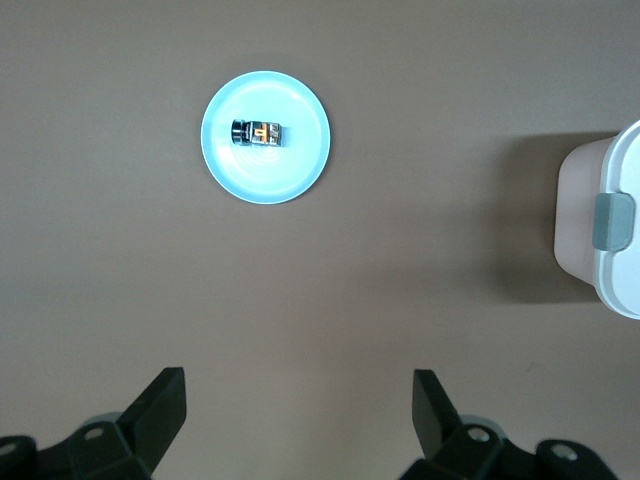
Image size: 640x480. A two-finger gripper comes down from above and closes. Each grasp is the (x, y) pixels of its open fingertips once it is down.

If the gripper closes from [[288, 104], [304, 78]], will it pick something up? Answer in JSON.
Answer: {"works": true}

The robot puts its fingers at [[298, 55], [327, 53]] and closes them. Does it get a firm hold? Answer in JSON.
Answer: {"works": false, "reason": "misses"}

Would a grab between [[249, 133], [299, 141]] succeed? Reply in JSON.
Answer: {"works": false, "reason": "finger_hits_object"}

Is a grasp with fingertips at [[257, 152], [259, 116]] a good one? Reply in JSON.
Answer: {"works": true}

